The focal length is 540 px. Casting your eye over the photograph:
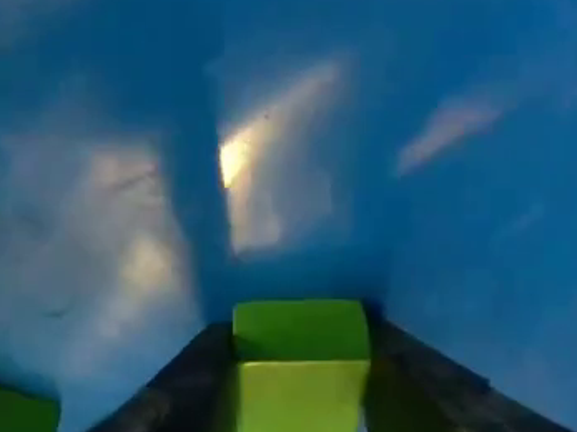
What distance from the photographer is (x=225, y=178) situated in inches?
3.66

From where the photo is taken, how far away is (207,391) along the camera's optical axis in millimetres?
73

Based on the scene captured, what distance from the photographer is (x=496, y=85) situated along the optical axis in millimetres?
86

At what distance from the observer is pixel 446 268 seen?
4.11 inches

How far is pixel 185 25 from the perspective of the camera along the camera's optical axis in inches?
3.12

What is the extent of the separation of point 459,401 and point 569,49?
0.05 m

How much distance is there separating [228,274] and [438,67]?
5.2 cm

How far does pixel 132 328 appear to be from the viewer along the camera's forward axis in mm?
111

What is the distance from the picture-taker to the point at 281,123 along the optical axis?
8.7 centimetres

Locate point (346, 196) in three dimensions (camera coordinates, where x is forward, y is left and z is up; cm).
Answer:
(9.5, -1.0, 0.3)

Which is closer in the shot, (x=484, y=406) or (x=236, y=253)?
(x=484, y=406)

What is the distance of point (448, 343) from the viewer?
115 millimetres

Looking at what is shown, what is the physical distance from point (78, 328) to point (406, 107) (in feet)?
0.26

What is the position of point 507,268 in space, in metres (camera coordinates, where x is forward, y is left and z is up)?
(0.105, -0.042, -0.010)

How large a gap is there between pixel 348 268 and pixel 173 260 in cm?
3.3

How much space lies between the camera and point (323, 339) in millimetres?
95

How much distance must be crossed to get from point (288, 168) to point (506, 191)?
0.125 feet

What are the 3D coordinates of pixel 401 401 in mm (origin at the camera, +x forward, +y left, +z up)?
(88, -18, -31)

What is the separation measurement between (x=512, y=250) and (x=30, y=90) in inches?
3.48
